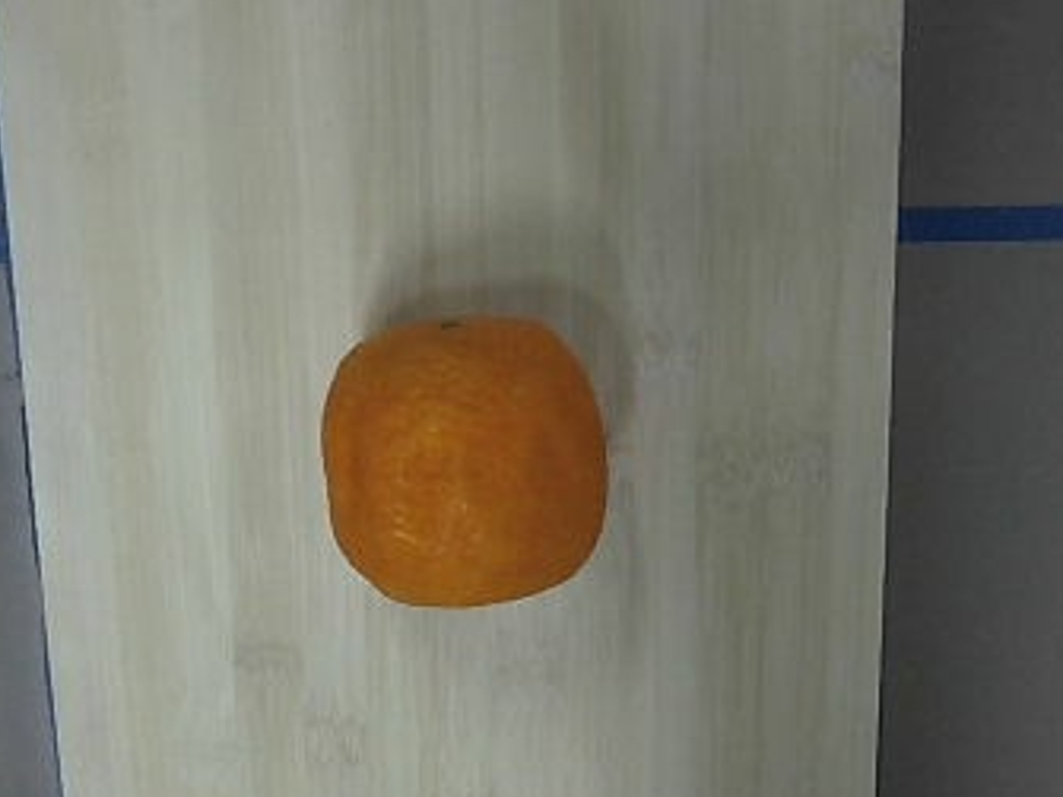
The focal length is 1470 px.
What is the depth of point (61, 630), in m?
0.418
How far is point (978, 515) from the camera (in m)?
0.435
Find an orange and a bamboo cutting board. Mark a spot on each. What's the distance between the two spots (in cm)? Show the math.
Orange: at (461, 439), depth ~ 34.2 cm
Bamboo cutting board: at (315, 106), depth ~ 38.9 cm
Difference across the image ~ 9.7 cm
Depth difference = 38.9 - 34.2 = 4.7 cm
Distance = sqrt(difference across the image**2 + depth difference**2) = sqrt(9.7**2 + 4.7**2) = 10.8 cm
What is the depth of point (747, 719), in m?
0.432
